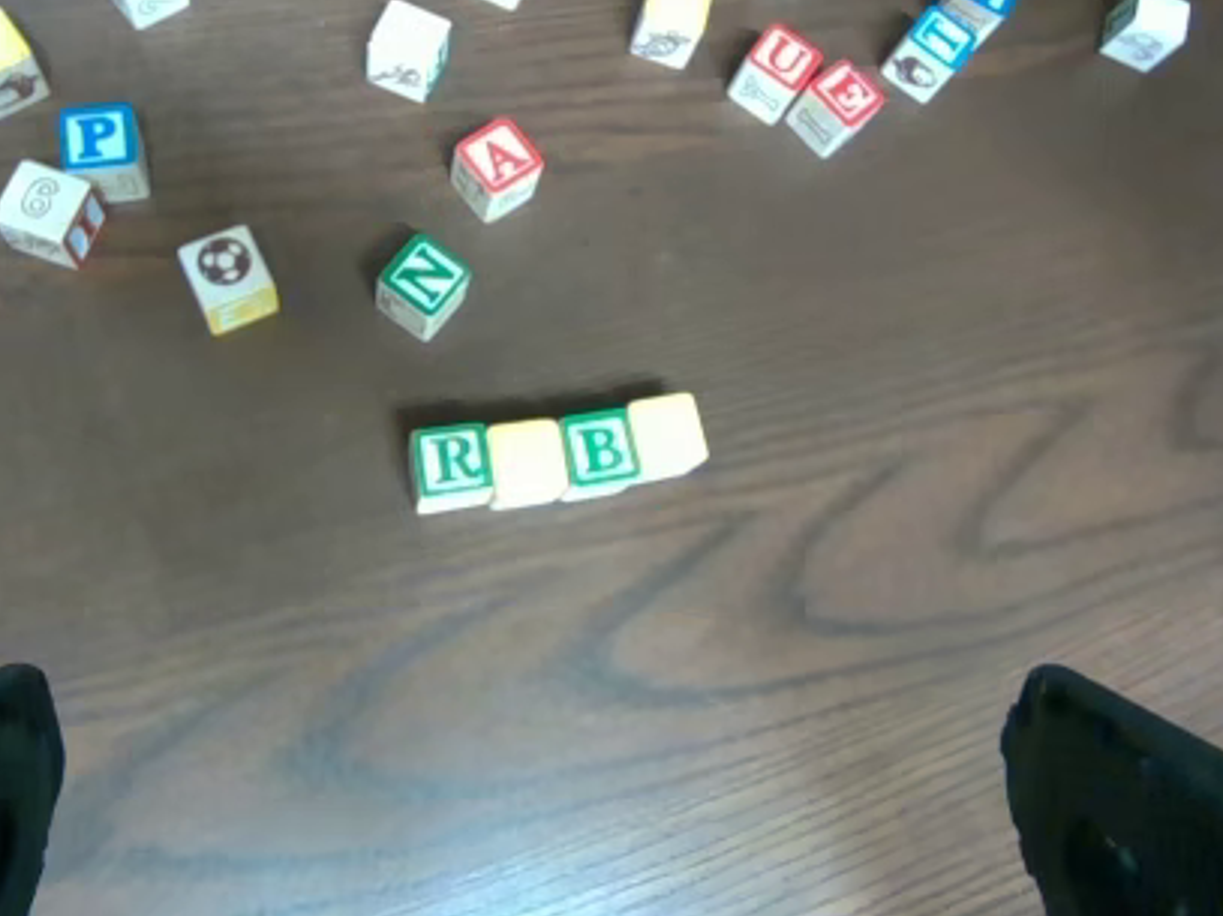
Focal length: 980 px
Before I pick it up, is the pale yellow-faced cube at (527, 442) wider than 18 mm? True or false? True.
